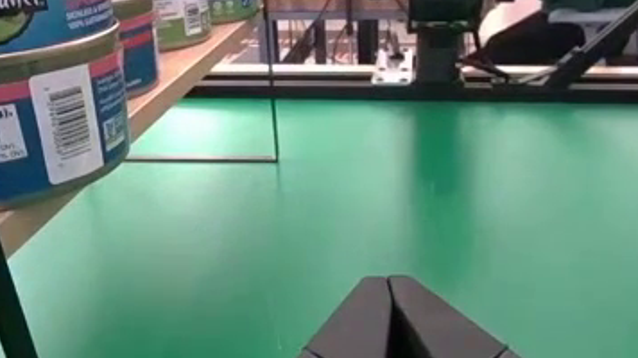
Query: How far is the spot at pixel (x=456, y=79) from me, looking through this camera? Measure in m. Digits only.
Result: 0.75
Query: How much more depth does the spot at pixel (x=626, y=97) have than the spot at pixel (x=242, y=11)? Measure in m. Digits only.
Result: 0.28
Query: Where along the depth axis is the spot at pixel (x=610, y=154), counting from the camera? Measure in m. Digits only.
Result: 0.58
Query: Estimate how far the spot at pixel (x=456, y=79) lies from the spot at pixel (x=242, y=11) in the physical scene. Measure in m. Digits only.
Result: 0.38
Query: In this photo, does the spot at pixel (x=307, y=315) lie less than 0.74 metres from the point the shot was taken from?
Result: yes
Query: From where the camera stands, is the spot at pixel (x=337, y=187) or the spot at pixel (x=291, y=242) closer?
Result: spot at pixel (x=291, y=242)
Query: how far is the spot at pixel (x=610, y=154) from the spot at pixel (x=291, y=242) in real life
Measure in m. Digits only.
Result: 0.35
